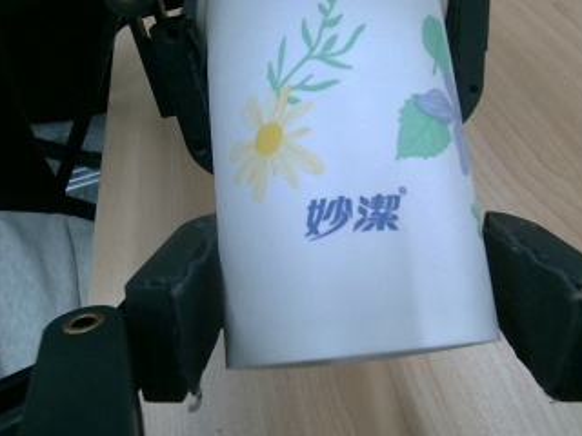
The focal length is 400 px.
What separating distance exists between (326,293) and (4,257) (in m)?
0.236

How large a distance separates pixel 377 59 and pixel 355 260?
38 mm

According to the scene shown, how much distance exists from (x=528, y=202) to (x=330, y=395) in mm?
135

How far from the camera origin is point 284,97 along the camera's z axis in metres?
0.074

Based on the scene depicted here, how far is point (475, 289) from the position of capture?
0.072m

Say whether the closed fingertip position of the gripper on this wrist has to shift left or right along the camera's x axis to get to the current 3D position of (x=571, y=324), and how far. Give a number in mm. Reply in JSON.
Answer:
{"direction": "right", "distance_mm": 30}

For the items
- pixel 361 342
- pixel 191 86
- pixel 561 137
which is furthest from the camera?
pixel 561 137

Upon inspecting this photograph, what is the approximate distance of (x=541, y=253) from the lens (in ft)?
0.240

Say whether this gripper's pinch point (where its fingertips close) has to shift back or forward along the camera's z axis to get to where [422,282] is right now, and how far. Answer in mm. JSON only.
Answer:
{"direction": "back", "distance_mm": 44}

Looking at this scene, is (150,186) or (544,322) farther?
(150,186)

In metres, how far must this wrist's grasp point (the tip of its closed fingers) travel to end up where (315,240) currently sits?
0.044

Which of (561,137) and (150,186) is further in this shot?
(150,186)

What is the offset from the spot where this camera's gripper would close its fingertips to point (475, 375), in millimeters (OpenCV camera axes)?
(56, 56, 40)

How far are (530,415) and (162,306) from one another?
14.4 cm

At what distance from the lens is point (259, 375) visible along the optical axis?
0.171 metres

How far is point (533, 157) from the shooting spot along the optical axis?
0.674 feet

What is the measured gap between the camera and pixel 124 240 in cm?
23.0

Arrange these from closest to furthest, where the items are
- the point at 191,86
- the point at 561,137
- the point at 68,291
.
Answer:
the point at 191,86 < the point at 561,137 < the point at 68,291

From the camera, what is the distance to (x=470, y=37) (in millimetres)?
105

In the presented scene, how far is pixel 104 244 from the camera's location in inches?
9.11

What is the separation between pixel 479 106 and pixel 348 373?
0.178 m

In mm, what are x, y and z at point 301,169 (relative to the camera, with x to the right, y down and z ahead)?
(2, -9, 71)

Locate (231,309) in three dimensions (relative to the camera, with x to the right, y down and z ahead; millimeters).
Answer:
(-11, 18, 78)

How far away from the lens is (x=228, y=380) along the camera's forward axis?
0.564 ft

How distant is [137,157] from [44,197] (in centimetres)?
10.8

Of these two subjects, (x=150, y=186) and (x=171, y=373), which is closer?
(x=171, y=373)

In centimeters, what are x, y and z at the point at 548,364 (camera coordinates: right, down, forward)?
(4.8, 2.8, 7.0)
